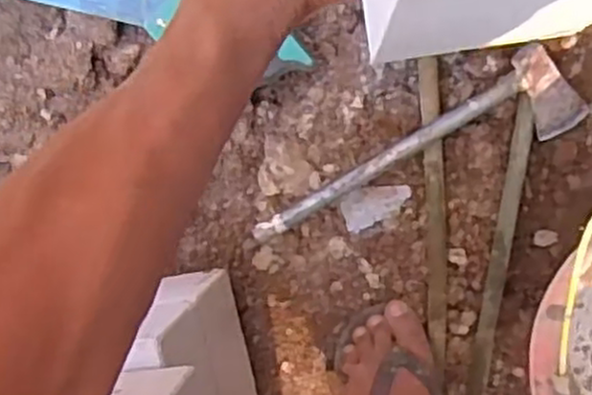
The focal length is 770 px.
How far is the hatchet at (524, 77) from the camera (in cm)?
76.2
